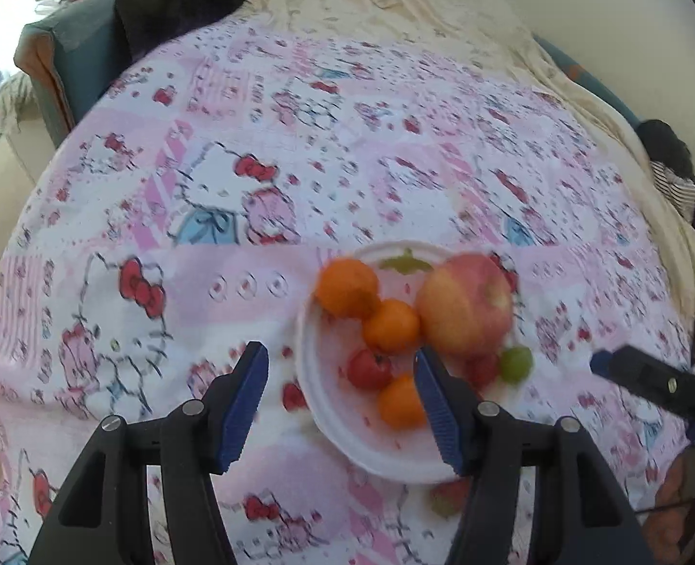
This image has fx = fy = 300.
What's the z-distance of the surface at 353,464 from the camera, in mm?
173 mm

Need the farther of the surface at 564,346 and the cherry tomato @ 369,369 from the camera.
The surface at 564,346

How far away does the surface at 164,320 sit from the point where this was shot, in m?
0.183 m

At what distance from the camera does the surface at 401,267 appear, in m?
0.256 m

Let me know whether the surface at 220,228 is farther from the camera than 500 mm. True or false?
False

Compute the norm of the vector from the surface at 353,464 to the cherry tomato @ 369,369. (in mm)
68 mm

